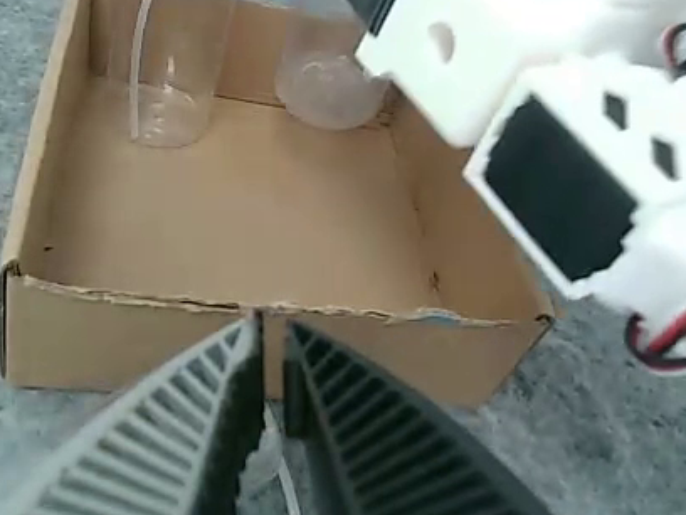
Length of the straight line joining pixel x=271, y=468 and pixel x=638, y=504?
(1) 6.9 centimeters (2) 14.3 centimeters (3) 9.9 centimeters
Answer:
2
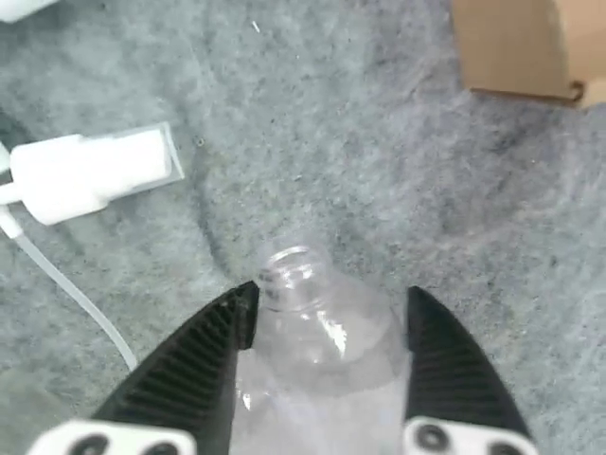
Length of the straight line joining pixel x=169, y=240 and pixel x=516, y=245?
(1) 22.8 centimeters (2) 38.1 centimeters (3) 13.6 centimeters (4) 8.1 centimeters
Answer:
3
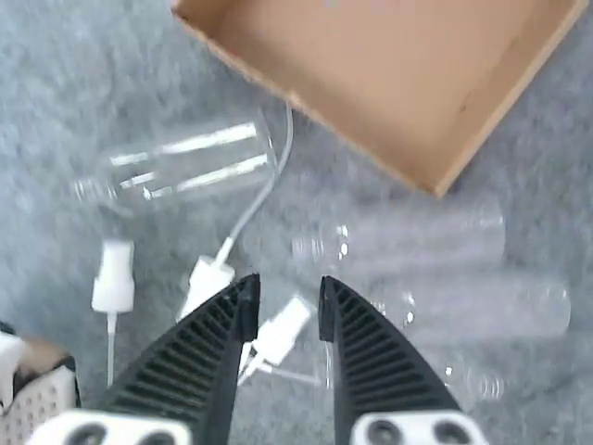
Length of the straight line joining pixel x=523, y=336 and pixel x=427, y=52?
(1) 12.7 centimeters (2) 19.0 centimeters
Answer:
2
